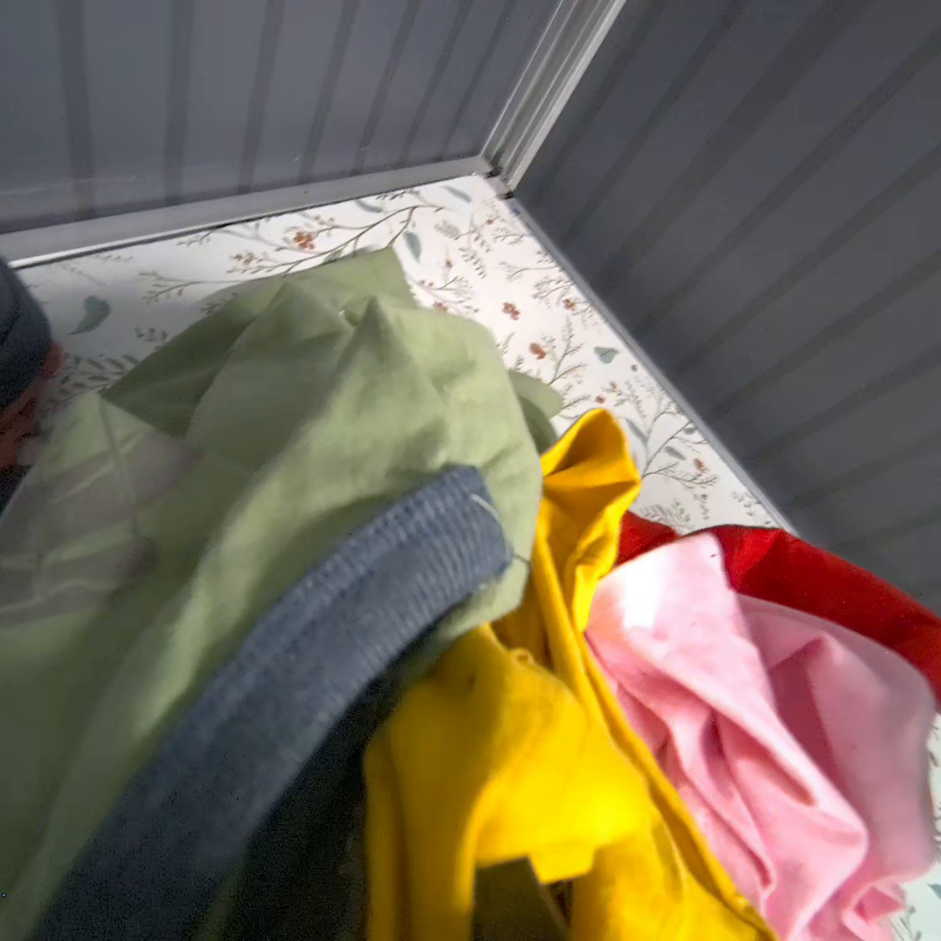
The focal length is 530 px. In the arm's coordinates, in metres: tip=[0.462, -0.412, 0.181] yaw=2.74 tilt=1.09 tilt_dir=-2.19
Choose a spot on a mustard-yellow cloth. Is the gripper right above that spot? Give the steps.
Mustard-yellow cloth: pixel (506, 762)
Where the gripper would land: (410, 775)
Error right in the image ~ -0.001 m
Error up in the image ~ -0.001 m
Image right, in the arm's axes = (cos(yaw), sin(yaw)) = (cos(2.74), sin(2.74)) = (-0.920, 0.391)
Image up, in the arm's axes = (-sin(yaw), cos(yaw)) = (-0.391, -0.920)
Move = error right * image right + error up * image up = -0.001 * (-0.920, 0.391) + (-0.001) * (-0.391, -0.920) = (0.001, 0.001) m
Target = tip + move = (0.462, -0.412) + (0.001, 0.001) = (0.463, -0.411) m
Length of the move = sqrt(0.001**2 + 0.001**2) = 0.001 m
Lined up (within 0.02 m)? 0.001 < 0.02, so yes
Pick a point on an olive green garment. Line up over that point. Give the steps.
Olive green garment: pixel (333, 397)
Where the gripper would land: (410, 775)
Error right in the image ~ -0.025 m
Error up in the image ~ 0.054 m
Image right, in the arm's axes = (cos(yaw), sin(yaw)) = (cos(2.74), sin(2.74)) = (-0.920, 0.391)
Image up, in the arm's axes = (-sin(yaw), cos(yaw)) = (-0.391, -0.920)
Move = error right * image right + error up * image up = -0.025 * (-0.920, 0.391) + 0.054 * (-0.391, -0.920) = (0.002, -0.059) m
Target = tip + move = (0.462, -0.412) + (0.002, -0.059) = (0.464, -0.471) m
Length of the move = sqrt(0.002**2 + (-0.059)**2) = 0.059 m
Lined up already (within 0.02 m)? 0.059 >= 0.02, so no
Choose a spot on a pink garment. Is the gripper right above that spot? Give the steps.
Pink garment: pixel (830, 808)
Where the gripper would land: (410, 775)
Error right in the image ~ 0.165 m
Error up in the image ~ -0.002 m
Image right, in the arm's axes = (cos(yaw), sin(yaw)) = (cos(2.74), sin(2.74)) = (-0.920, 0.391)
Image up, in the arm's axes = (-sin(yaw), cos(yaw)) = (-0.391, -0.920)
Move = error right * image right + error up * image up = 0.165 * (-0.920, 0.391) + (-0.002) * (-0.391, -0.920) = (-0.151, 0.066) m
Target = tip + move = (0.462, -0.412) + (-0.151, 0.066) = (0.311, -0.346) m
Length of the move = sqrt((-0.151)**2 + 0.066**2) = 0.165 m
Lined up (within 0.02 m)? 0.165 >= 0.02, so no
